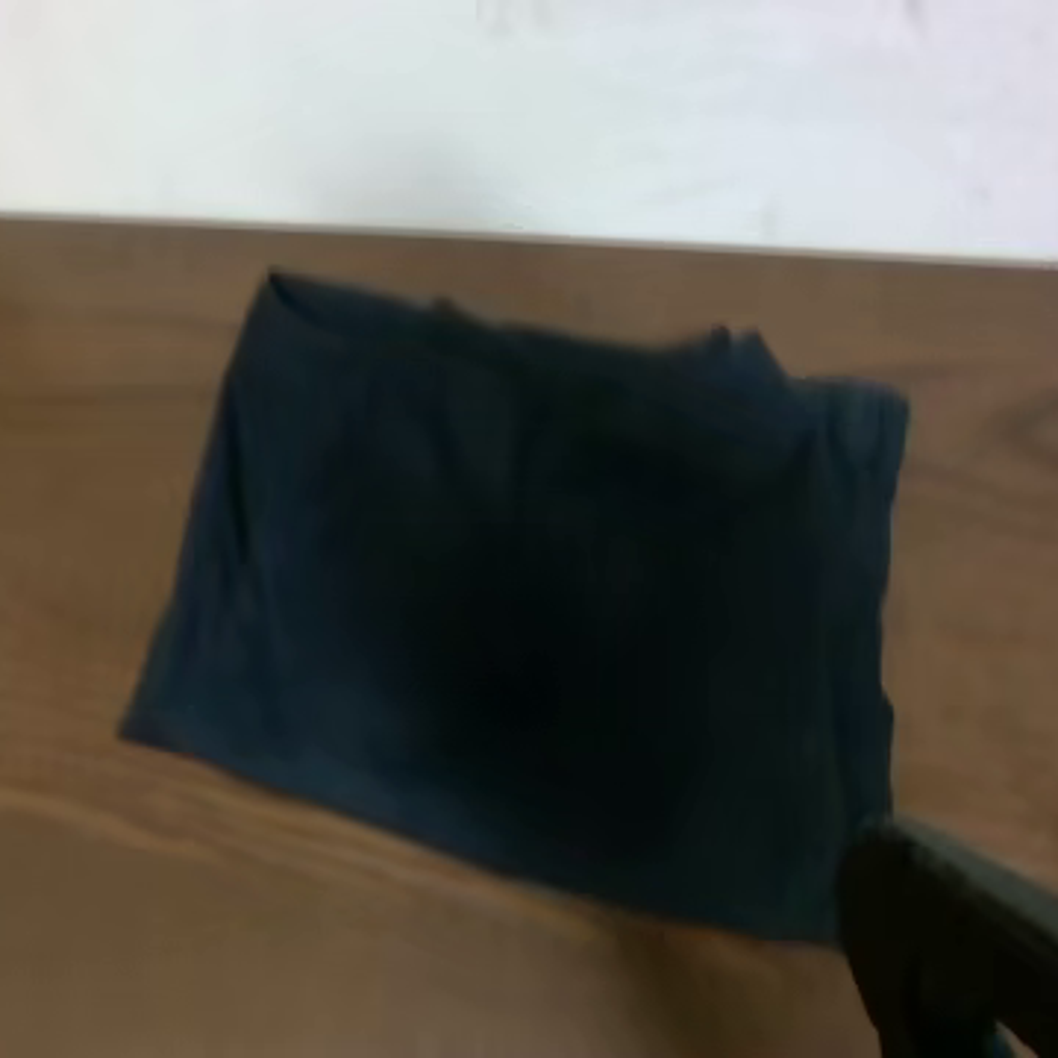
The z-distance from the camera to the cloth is 38.4 centimeters.
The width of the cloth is 27.9 centimeters.
